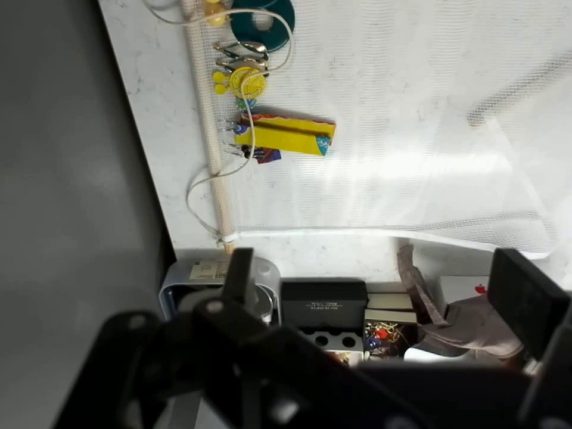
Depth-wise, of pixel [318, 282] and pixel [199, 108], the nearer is pixel [199, 108].
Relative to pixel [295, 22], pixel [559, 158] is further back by 0.069 m.
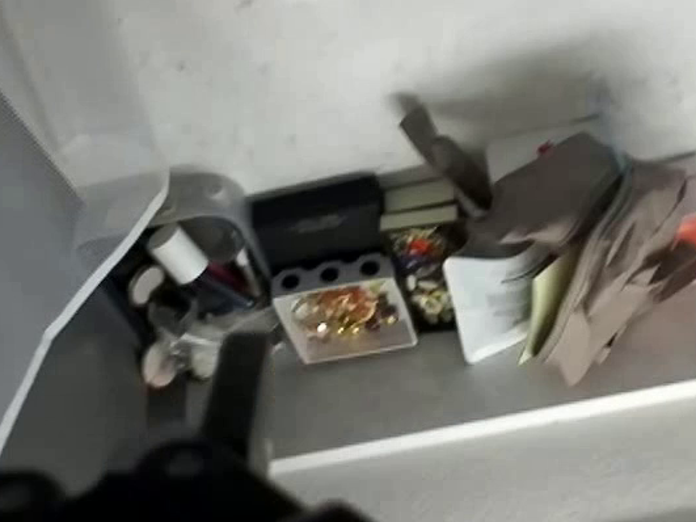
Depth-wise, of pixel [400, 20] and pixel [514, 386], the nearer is pixel [400, 20].
